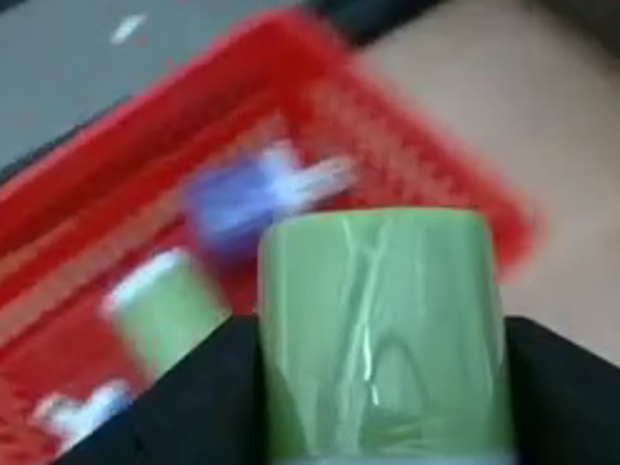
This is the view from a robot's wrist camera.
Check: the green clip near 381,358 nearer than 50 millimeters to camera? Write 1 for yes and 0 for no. 0
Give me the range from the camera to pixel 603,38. 28.9 centimeters.
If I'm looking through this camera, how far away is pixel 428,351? 8.8 centimeters.
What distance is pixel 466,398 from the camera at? 8.8 centimeters.
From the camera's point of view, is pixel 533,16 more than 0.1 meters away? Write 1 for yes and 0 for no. 1
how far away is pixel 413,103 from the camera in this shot 29.6 centimeters.
